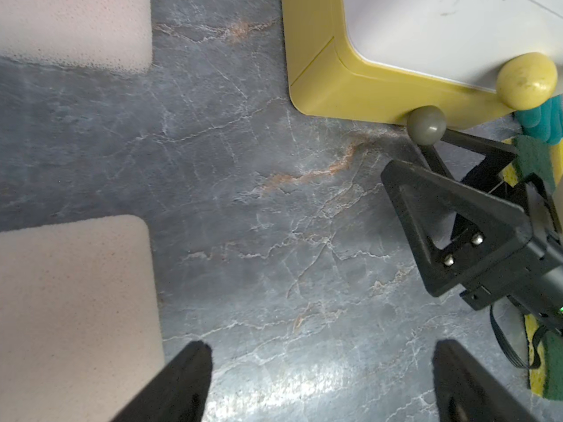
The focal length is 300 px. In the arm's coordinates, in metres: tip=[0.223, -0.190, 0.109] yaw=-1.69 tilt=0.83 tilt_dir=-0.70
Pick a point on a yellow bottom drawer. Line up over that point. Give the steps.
Yellow bottom drawer: pixel (348, 95)
Where the gripper would land: (232, 308)
Error right in the image ≈ 0.051 m
Error up in the image ≈ 0.120 m
Image right, in the arm's axes = (cos(yaw), sin(yaw)) = (cos(-1.69), sin(-1.69)) = (-0.119, -0.993)
Image up, in the arm's axes = (-sin(yaw), cos(yaw)) = (0.993, -0.119)
Move = error right · image right + error up · image up = 0.051 · (-0.119, -0.993) + 0.120 · (0.993, -0.119) = (0.113, -0.065) m
Goal = tip + move = (0.223, -0.190) + (0.113, -0.065) = (0.336, -0.255) m
Length of the move = √(0.113² + (-0.065)²) = 0.130 m
Lined up to begin with (within 0.02 m)? 0.130 ≥ 0.02, so no
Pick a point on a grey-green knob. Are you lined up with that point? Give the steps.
Grey-green knob: pixel (427, 124)
Where the gripper would land: (232, 308)
Error right in the image ≈ 0.112 m
Error up in the image ≈ 0.111 m
Image right, in the arm's axes = (cos(yaw), sin(yaw)) = (cos(-1.69), sin(-1.69)) = (-0.119, -0.993)
Image up, in the arm's axes = (-sin(yaw), cos(yaw)) = (0.993, -0.119)
Move = error right · image right + error up · image up = 0.112 · (-0.119, -0.993) + 0.111 · (0.993, -0.119) = (0.097, -0.124) m
Goal = tip + move = (0.223, -0.190) + (0.097, -0.124) = (0.320, -0.314) m
Length of the move = √(0.097² + (-0.124)²) = 0.157 m
Lined up (within 0.02 m)? 0.157 ≥ 0.02, so no
